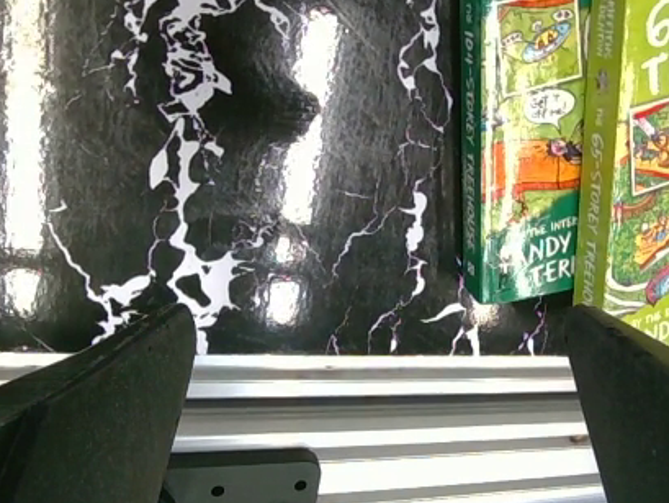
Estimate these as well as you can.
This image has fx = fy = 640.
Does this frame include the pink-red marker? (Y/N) N.
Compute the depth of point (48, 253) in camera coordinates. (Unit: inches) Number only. 10.3
